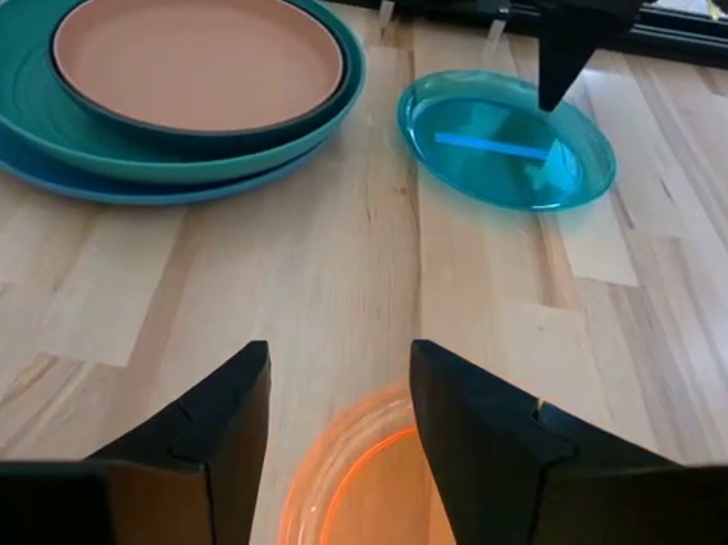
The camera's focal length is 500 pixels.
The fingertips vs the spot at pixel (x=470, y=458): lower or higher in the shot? Higher.
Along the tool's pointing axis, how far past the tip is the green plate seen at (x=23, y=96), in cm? Roughly 23.3 cm.
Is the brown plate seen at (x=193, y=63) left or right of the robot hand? Left.
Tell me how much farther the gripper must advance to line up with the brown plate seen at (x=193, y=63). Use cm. Roughly 27.4 cm.
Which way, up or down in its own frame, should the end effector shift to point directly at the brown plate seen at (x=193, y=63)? Up.
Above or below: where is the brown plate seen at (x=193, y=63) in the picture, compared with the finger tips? Above.
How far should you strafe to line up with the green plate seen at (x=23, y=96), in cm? Left by 18.5 cm.
